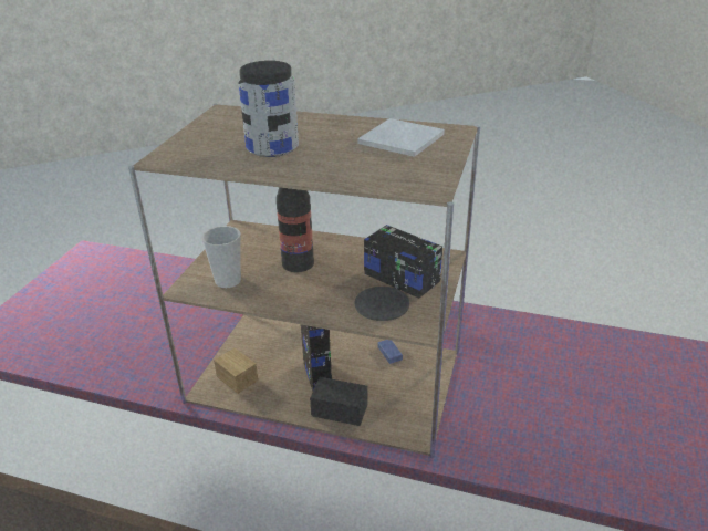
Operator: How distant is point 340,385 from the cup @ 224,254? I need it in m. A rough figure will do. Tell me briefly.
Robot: roughly 0.3 meters
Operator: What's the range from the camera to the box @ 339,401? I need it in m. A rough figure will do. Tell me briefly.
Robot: 1.2 meters, roughly.
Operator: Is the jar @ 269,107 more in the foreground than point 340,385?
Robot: Yes
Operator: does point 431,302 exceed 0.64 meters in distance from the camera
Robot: Yes
